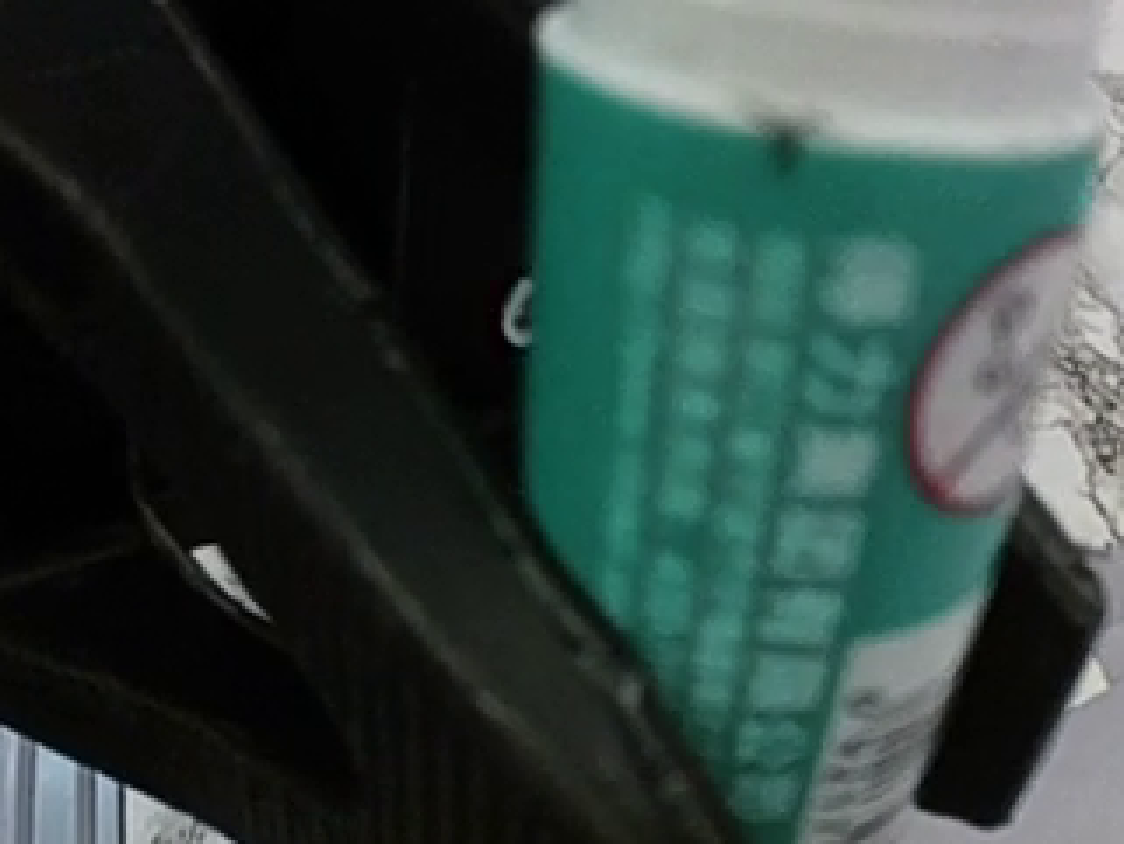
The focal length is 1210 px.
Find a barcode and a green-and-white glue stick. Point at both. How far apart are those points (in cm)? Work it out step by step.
Barcode: pixel (880, 747), depth ~ 4.2 cm
Green-and-white glue stick: pixel (828, 110), depth ~ 3.2 cm
Gap in the image plane ~ 2.2 cm
Depth gap = 4.2 - 3.2 = 1.0 cm
Straight-line distance = sqrt(gap in the image plane**2 + depth gap**2) = sqrt(2.2**2 + 1.0**2) = 2.4 cm
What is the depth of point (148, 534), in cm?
8.5
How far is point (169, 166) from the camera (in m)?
0.052
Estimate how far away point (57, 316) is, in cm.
5.3
